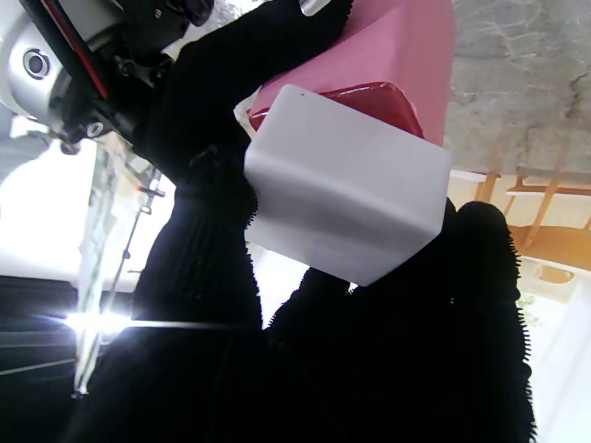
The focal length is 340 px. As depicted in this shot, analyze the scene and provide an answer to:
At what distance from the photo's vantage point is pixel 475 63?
28.8 cm

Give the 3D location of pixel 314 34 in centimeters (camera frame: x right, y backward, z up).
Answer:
(0.8, -13.2, 7.3)

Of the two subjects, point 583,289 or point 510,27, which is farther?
point 583,289

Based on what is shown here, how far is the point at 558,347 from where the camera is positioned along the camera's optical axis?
1.200ft

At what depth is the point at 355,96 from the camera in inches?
4.64

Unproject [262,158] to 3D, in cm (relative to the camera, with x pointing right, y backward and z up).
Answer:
(-0.9, -9.7, 1.8)

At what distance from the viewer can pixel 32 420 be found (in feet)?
9.033

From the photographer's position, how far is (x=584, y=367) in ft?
1.113

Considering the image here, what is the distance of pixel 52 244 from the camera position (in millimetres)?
3230

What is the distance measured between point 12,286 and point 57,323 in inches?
20.06

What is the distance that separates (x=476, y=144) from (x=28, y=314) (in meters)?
3.890

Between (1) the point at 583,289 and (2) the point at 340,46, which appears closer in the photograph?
(2) the point at 340,46

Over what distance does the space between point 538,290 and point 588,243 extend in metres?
0.085

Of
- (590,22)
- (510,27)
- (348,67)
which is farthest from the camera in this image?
(510,27)

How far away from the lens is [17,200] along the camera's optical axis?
2912mm

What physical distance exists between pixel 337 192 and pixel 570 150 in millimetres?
417

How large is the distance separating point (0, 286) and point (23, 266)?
23.7 cm

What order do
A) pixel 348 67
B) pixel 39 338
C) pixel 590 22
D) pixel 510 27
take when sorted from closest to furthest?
pixel 348 67 < pixel 590 22 < pixel 510 27 < pixel 39 338

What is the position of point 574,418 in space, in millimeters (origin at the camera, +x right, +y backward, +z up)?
(291, -325, -205)

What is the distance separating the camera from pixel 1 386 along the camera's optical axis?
2.768 metres

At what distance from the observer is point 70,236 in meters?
3.263

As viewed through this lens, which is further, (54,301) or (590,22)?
(54,301)

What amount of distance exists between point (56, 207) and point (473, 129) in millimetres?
3519
